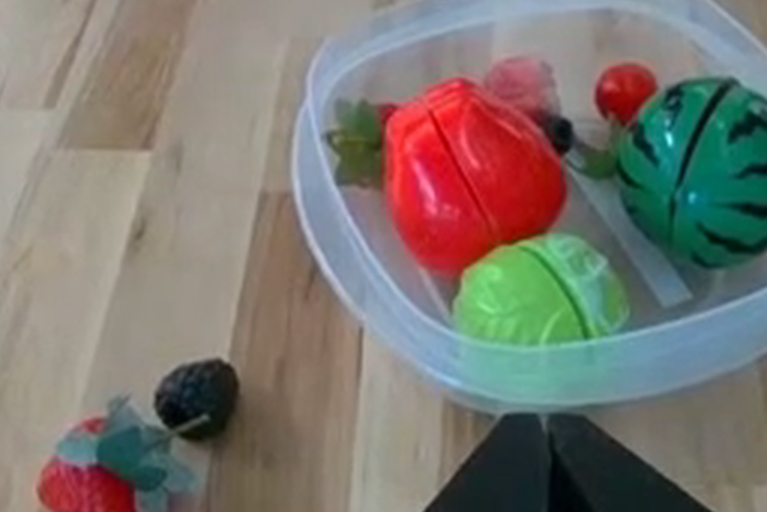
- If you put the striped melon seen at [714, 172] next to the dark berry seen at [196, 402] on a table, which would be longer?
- The striped melon
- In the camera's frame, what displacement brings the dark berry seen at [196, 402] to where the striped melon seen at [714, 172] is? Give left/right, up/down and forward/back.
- 15.6 centimetres to the right, 7.0 centimetres up, 0.7 centimetres forward
